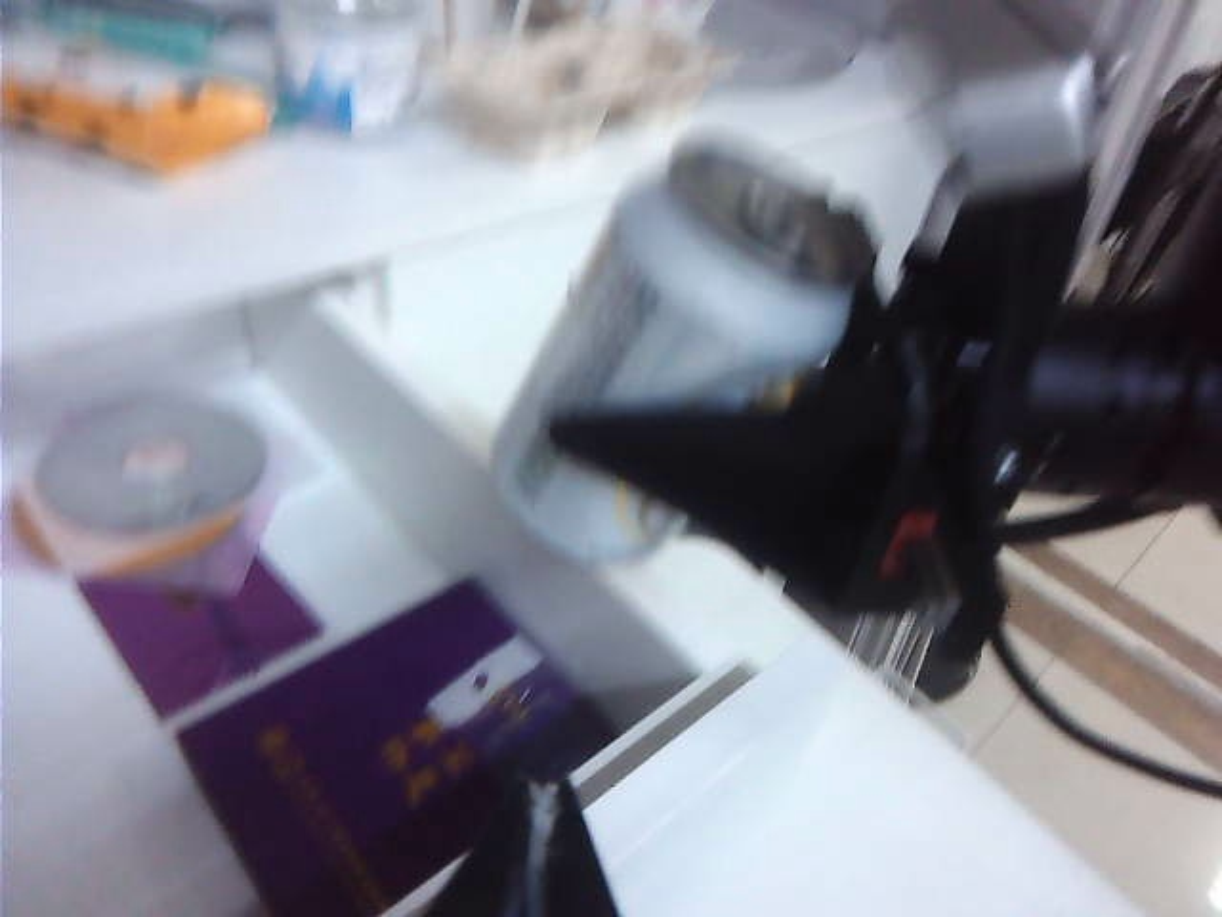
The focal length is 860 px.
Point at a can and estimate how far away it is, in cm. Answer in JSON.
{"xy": [711, 295], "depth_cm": 19.5}
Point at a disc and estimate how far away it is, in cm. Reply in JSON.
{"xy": [155, 463], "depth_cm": 46.5}
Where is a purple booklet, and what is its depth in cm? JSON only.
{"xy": [354, 774], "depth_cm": 37.1}
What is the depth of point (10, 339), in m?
0.365
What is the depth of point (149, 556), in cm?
46.3
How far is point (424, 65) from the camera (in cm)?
53.0
